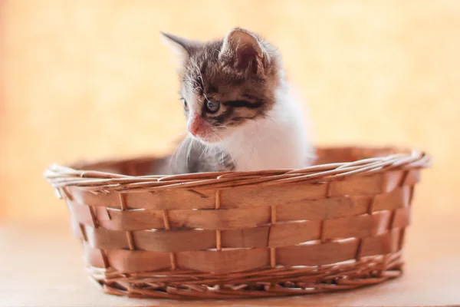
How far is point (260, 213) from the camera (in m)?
0.646
